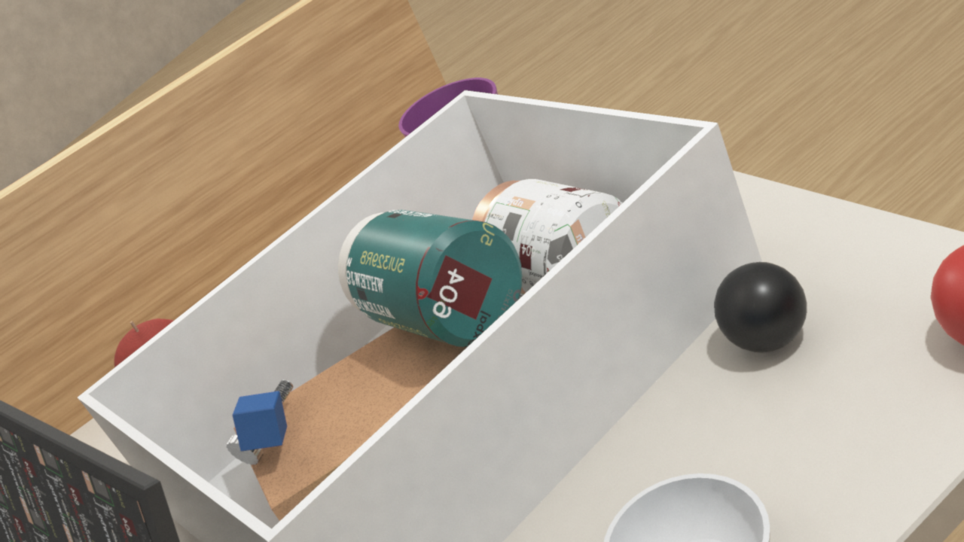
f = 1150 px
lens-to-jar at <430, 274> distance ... 71.5 centimetres.
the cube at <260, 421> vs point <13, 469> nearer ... Point <13, 469>.
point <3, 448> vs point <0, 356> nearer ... Point <3, 448>.
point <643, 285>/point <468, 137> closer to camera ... Point <643, 285>.
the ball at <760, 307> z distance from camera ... 69.5 centimetres.
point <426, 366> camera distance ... 77.7 centimetres.
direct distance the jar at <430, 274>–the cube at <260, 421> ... 14.2 centimetres.
